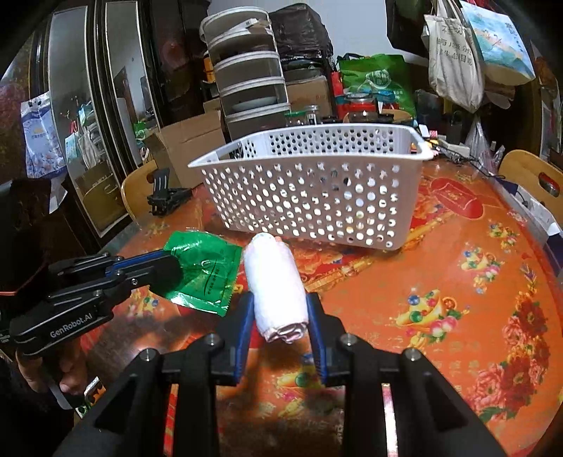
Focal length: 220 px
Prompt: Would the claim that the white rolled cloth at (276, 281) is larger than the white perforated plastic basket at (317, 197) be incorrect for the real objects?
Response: yes

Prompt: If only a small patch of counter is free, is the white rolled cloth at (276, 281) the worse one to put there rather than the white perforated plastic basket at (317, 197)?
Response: no

